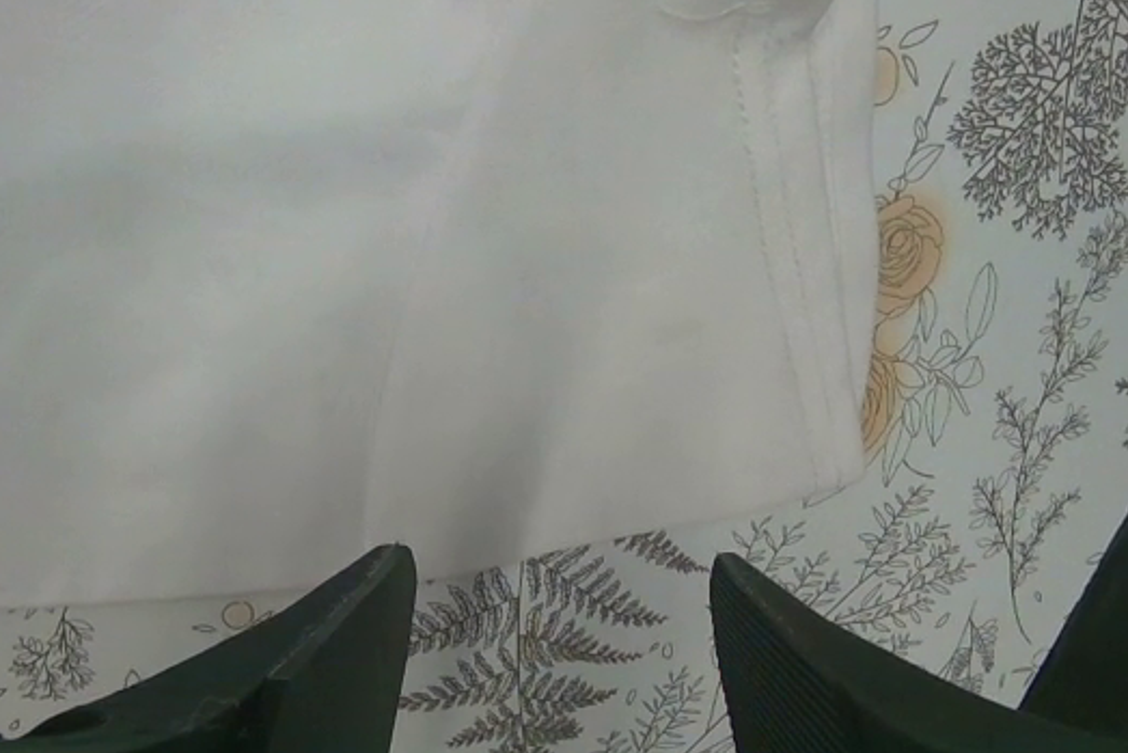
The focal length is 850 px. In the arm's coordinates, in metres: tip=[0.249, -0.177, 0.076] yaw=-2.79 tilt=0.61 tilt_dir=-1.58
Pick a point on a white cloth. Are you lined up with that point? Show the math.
White cloth: pixel (309, 251)
Spot straight below the gripper: (498, 461)
Offset right in the picture ≈ -0.040 m
Offset up in the picture ≈ 0.051 m
Picture right, in the arm's axes = (cos(yaw), sin(yaw)) = (cos(-2.79), sin(-2.79)) = (-0.939, -0.344)
Picture up, in the arm's axes = (-sin(yaw), cos(yaw)) = (0.344, -0.939)
Move = offset right × picture right + offset up × picture up = -0.040 × (-0.939, -0.344) + 0.051 × (0.344, -0.939) = (0.055, -0.034) m
New position = tip + move = (0.249, -0.177) + (0.055, -0.034) = (0.304, -0.211) m
Distance to move = √(0.055² + (-0.034)²) = 0.065 m
Lined up (within 0.02 m)? 0.065 ≥ 0.02, so no
